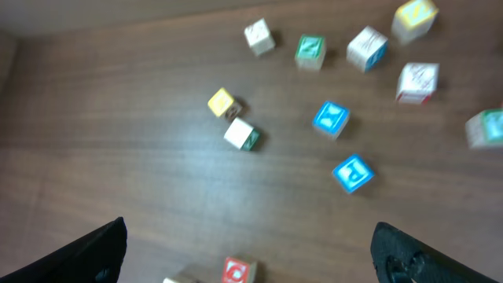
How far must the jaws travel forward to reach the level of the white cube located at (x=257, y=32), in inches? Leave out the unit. 12.2
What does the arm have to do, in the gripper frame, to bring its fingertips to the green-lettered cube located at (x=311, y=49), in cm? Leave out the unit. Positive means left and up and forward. -7.6, 4.3, 26.5
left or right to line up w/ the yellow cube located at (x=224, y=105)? left
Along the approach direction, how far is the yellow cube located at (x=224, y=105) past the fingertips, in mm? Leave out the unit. 263
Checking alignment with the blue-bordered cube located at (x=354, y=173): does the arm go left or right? right
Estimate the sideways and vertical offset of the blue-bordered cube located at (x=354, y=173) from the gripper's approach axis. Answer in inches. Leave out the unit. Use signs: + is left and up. -4.3, -2.8
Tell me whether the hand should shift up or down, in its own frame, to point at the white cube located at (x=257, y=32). up
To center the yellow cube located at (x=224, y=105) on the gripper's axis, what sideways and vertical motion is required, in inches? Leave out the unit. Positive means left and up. 1.4, -1.2
